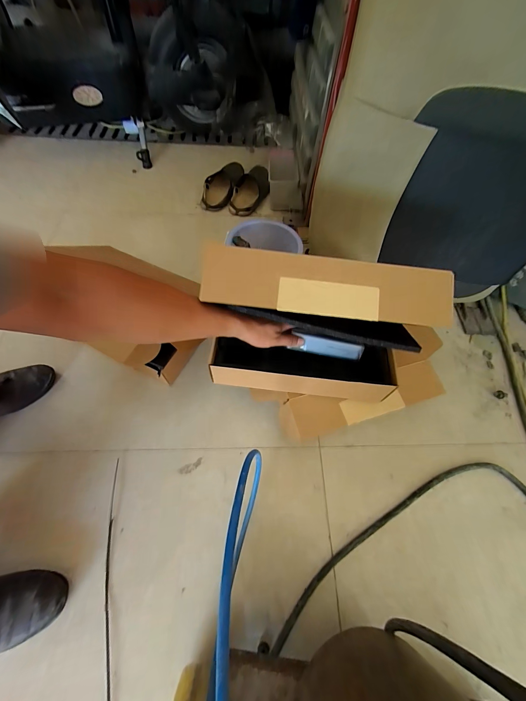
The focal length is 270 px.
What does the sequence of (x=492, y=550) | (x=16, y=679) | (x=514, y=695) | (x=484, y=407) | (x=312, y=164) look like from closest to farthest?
(x=514, y=695)
(x=16, y=679)
(x=492, y=550)
(x=484, y=407)
(x=312, y=164)

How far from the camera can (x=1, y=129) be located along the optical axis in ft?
4.021

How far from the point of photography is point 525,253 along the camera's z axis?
638mm

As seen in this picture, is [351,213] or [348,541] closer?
[348,541]

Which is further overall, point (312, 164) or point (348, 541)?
point (312, 164)

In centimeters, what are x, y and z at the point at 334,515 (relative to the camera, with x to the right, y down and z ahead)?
(14.5, 33.8, 55.7)

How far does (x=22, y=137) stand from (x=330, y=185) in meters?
1.435

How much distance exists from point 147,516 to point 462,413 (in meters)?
0.763

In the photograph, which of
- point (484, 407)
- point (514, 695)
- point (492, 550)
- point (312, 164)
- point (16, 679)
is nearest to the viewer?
point (514, 695)

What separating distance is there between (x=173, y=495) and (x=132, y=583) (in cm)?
15.0

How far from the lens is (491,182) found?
21.26 inches

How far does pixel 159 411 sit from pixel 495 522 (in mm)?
771

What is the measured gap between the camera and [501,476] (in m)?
0.612

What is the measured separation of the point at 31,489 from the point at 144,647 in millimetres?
370

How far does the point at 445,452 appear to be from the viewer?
632 millimetres

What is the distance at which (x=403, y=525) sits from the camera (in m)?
0.552

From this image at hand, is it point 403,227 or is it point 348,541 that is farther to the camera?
point 403,227

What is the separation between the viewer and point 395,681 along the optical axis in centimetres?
26.7

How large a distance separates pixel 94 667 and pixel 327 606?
0.401 metres

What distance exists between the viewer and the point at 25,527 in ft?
1.765

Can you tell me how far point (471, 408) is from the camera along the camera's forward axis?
2.261ft

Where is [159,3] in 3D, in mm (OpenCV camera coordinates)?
(-389, -1305, 1027)

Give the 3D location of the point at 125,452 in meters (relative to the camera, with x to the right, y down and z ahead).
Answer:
(-0.299, 0.222, 0.596)
